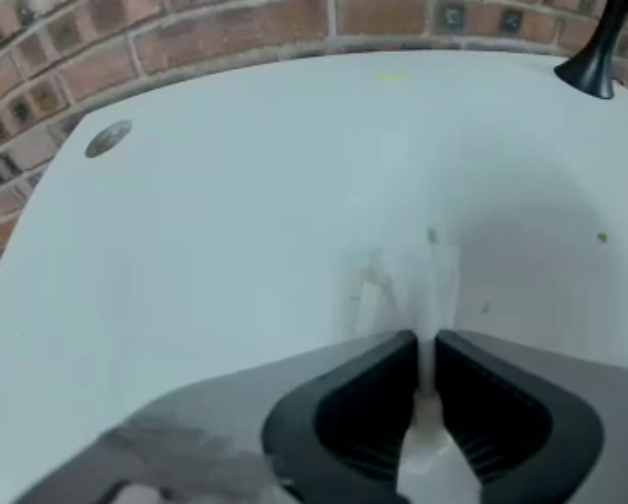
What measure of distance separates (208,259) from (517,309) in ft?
0.540

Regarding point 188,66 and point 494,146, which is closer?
point 494,146

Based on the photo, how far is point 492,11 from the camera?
20.8cm

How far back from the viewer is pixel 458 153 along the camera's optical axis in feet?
0.536

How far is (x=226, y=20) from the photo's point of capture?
9.67 inches

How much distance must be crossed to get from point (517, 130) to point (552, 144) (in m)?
0.035

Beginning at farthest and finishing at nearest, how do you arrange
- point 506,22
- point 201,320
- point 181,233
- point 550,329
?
point 506,22 → point 181,233 → point 201,320 → point 550,329

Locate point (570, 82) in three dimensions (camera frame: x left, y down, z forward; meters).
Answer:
(-0.314, -0.213, 0.190)

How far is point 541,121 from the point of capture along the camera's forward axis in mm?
165

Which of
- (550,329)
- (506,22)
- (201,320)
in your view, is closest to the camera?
(550,329)

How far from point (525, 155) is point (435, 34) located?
234 millimetres

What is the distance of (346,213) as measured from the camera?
156mm

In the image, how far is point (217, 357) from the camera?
5.16 inches

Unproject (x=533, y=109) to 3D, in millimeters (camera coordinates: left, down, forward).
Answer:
(-207, -138, 176)

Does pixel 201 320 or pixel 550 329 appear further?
pixel 201 320

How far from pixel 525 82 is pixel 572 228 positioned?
223 millimetres

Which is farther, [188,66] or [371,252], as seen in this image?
[188,66]

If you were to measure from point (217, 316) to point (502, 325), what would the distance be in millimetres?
137

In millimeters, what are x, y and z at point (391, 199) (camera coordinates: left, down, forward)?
(-45, -31, 155)

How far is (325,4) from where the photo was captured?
23.1cm

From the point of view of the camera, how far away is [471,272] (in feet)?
0.399

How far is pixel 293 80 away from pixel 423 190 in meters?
0.197

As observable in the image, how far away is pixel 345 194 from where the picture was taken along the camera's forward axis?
163 millimetres
